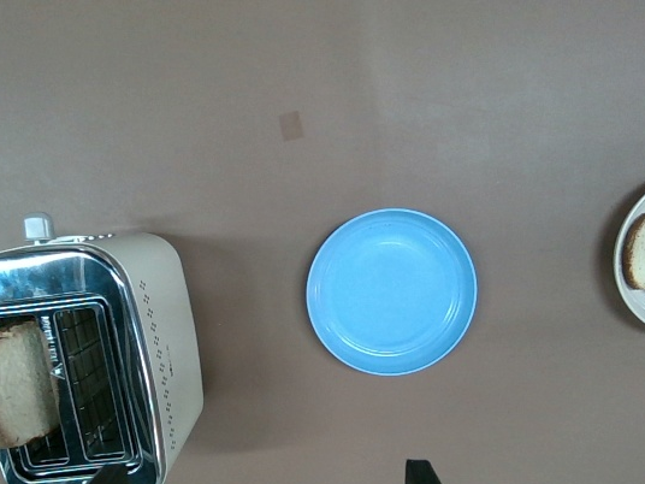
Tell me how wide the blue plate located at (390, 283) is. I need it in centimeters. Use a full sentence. In reality, the blue plate located at (390, 283) is 19.8 cm wide.
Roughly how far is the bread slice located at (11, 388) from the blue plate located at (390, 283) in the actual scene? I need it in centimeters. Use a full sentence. In the real scene, the bread slice located at (11, 388) and the blue plate located at (390, 283) are separated by 39.8 cm, point to point.
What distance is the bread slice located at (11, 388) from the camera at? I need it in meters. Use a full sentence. The z-distance from the camera to the bread slice located at (11, 388) is 0.379 m.
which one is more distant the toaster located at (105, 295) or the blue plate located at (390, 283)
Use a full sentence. Of the pair the toaster located at (105, 295) and the blue plate located at (390, 283), the one farther out is the blue plate.
